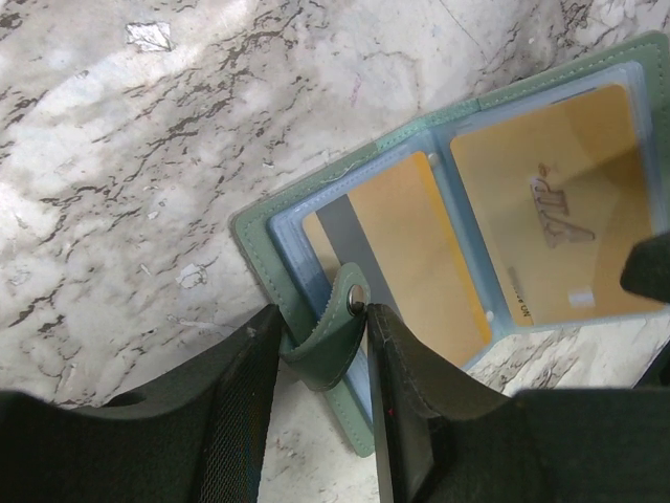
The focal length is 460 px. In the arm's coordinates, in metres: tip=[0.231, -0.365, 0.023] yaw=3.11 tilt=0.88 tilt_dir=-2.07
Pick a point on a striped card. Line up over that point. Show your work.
Striped card: pixel (410, 262)
Where the gripper would land: (323, 313)
Error right in the picture ~ 0.039 m
Error up in the picture ~ 0.013 m
Picture right, in the arm's axes = (cos(yaw), sin(yaw)) = (cos(3.11), sin(3.11)) = (-1.000, 0.032)
Picture up, in the arm's axes = (-sin(yaw), cos(yaw)) = (-0.032, -1.000)
Move = error right * picture right + error up * picture up = 0.039 * (-1.000, 0.032) + 0.013 * (-0.032, -1.000) = (-0.039, -0.012) m
Goal = tip + move = (0.231, -0.365) + (-0.039, -0.012) = (0.192, -0.377) m
Length of the move = sqrt((-0.039)**2 + (-0.012)**2) = 0.041 m
Lined up already (within 0.02 m)? 0.041 >= 0.02, so no
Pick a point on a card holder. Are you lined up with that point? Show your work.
Card holder: pixel (255, 239)
Where the gripper would land: (323, 313)
Error right in the picture ~ -0.020 m
Error up in the picture ~ 0.024 m
Picture right, in the arm's axes = (cos(yaw), sin(yaw)) = (cos(3.11), sin(3.11)) = (-1.000, 0.032)
Picture up, in the arm's axes = (-sin(yaw), cos(yaw)) = (-0.032, -1.000)
Move = error right * picture right + error up * picture up = -0.020 * (-1.000, 0.032) + 0.024 * (-0.032, -1.000) = (0.019, -0.025) m
Goal = tip + move = (0.231, -0.365) + (0.019, -0.025) = (0.250, -0.390) m
Length of the move = sqrt(0.019**2 + (-0.025)**2) = 0.031 m
Lined up (within 0.02 m)? 0.031 >= 0.02, so no
